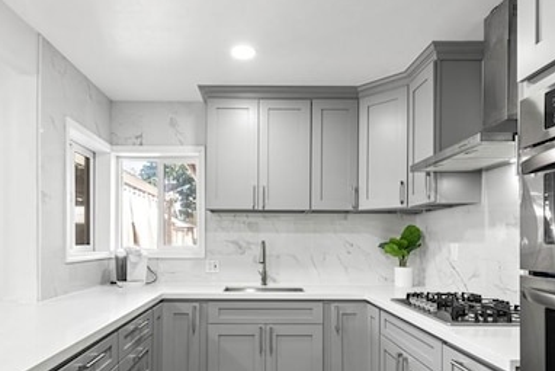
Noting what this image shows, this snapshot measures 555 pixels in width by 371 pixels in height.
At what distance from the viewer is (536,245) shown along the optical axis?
122cm

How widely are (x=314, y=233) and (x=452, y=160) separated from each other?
65.7 inches

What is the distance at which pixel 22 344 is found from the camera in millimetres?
1542

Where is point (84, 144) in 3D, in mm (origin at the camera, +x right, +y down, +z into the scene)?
(-1486, -306, 3589)

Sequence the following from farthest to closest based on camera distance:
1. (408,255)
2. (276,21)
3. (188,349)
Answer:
(408,255) > (188,349) > (276,21)

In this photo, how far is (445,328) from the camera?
1.92m

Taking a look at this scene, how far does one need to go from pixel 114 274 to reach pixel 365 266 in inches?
82.4

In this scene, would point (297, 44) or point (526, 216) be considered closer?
point (526, 216)

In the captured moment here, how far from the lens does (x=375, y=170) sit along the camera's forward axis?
11.6 feet

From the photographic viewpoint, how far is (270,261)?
12.8 ft

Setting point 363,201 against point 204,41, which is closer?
point 204,41

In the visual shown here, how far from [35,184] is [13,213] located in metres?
0.21

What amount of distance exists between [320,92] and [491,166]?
1.42 m

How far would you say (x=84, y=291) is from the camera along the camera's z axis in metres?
3.13

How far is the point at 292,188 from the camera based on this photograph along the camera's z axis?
365cm

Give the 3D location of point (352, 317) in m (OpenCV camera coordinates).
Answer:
(0.52, 0.94, 3.23)

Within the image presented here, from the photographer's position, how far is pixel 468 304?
231cm

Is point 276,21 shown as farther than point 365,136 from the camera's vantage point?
No

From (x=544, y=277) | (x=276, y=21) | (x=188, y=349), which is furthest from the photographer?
(x=188, y=349)

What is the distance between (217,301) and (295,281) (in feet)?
2.94

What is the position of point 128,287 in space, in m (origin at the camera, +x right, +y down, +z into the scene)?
(-1.12, 0.77, 3.40)

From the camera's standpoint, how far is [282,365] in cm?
317

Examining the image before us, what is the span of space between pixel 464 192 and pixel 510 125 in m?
1.03
